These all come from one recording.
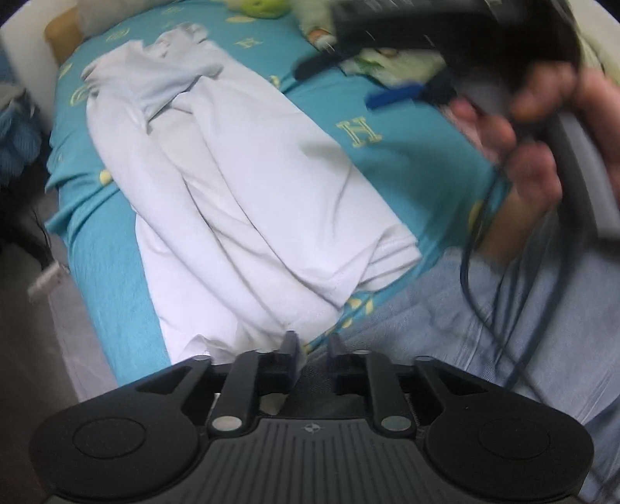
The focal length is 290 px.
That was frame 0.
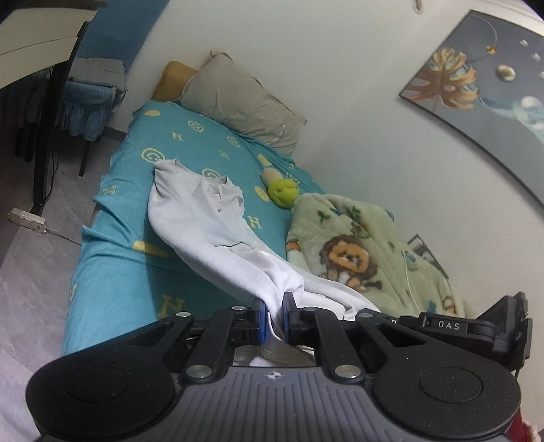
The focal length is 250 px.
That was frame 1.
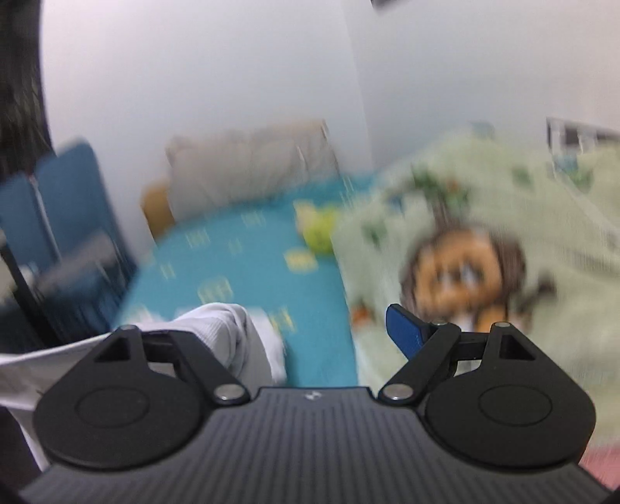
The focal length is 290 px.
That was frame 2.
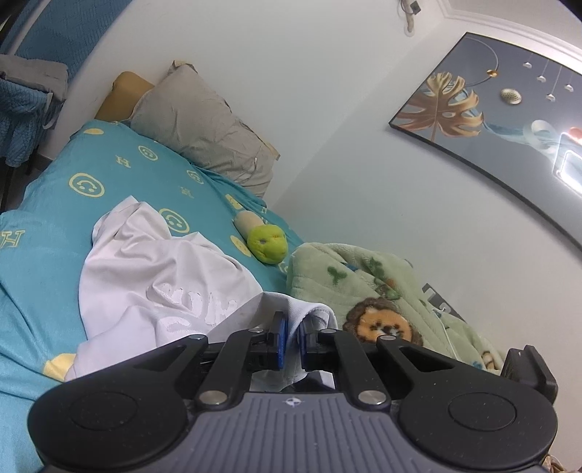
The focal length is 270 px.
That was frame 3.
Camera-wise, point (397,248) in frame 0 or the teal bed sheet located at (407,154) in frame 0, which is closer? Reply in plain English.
Between point (397,248) in frame 0 and the teal bed sheet located at (407,154) in frame 0, the one closer to the camera is point (397,248) in frame 0.
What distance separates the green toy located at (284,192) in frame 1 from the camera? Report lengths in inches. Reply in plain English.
Looking through the camera, the green toy located at (284,192) in frame 1 is about 36.8 inches away.
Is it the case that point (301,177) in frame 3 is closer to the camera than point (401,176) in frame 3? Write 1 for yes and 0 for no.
0
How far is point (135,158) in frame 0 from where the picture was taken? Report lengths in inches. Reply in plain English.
The z-distance from the camera to point (135,158) in frame 0 is 10.0 inches.
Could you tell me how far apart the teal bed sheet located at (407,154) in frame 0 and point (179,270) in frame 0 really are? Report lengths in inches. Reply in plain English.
distance from the teal bed sheet located at (407,154) in frame 0 to point (179,270) in frame 0 is roughly 11.0 inches
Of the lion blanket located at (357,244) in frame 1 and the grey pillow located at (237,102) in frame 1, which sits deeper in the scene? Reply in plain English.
Ranking the lion blanket located at (357,244) in frame 1 and the grey pillow located at (237,102) in frame 1 by depth, the farther comes out as the grey pillow.
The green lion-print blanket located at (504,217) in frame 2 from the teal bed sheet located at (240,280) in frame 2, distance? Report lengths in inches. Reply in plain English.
As the crow flies, the green lion-print blanket located at (504,217) in frame 2 to the teal bed sheet located at (240,280) in frame 2 is 20.5 inches.
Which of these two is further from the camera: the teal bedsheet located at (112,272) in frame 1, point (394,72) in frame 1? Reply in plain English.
Of the teal bedsheet located at (112,272) in frame 1 and point (394,72) in frame 1, the more remote from the camera is point (394,72) in frame 1.
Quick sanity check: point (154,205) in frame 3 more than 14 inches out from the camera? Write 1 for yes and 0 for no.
1
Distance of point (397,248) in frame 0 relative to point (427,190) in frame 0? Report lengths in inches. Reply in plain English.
Taking depth into account, point (427,190) in frame 0 and point (397,248) in frame 0 are 3.9 inches apart.
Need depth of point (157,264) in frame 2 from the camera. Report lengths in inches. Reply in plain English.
Measured from the camera, point (157,264) in frame 2 is 31.1 inches away.
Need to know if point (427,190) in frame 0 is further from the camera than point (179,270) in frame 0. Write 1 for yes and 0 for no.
1
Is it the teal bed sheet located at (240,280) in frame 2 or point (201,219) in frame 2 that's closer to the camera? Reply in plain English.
Looking at the teal bed sheet located at (240,280) in frame 2 and point (201,219) in frame 2, the camera sits closer to the teal bed sheet located at (240,280) in frame 2.
